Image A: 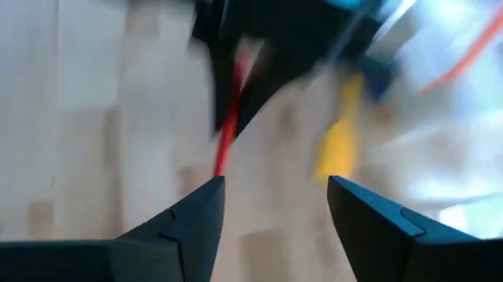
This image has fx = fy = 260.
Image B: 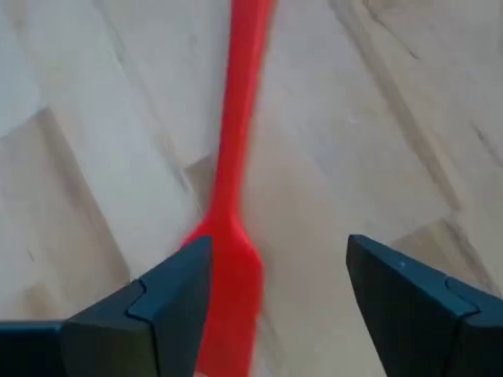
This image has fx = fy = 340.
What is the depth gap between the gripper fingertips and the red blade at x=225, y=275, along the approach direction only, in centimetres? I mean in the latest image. Along the gripper's pointing direction, the red blade at x=225, y=275 lies ahead of the fingertips by 1.9 cm.
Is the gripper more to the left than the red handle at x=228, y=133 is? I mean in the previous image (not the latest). Nope
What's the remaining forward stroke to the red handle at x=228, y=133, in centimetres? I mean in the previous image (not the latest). The fingertips would draw level with the red handle at x=228, y=133 after a forward move of 7.4 cm.
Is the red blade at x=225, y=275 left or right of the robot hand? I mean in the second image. Measured against the claw, the red blade at x=225, y=275 lies left.
